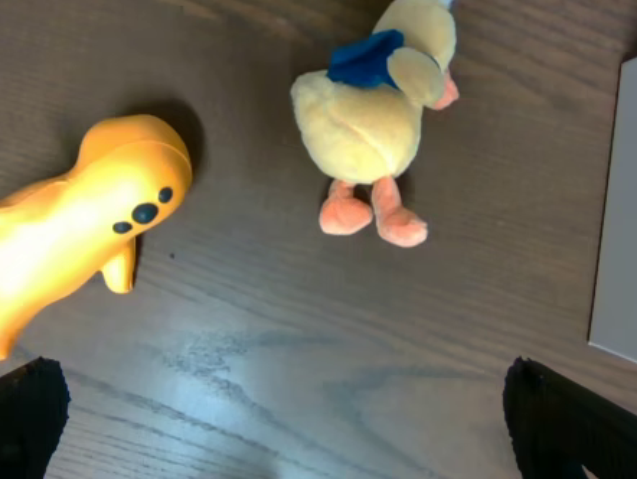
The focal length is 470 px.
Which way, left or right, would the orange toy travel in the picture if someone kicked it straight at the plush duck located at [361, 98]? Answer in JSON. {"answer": "right"}
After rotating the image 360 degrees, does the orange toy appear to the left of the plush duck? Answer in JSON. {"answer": "yes"}
